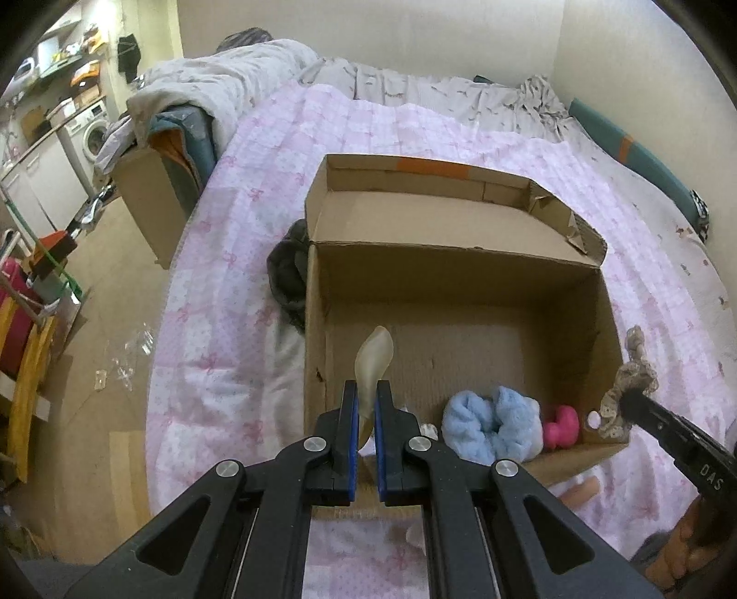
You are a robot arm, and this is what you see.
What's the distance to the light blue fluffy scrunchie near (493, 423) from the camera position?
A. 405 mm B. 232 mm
B.
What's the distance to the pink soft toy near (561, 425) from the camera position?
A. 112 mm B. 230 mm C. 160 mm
B.
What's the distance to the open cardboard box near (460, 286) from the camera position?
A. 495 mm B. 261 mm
B.
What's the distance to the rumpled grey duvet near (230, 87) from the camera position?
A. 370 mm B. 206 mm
A.
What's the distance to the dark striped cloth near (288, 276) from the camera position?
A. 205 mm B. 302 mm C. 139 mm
B.
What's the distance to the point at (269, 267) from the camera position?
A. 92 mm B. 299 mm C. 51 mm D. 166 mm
B.
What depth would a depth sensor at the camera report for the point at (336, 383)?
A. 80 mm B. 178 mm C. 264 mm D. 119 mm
C.
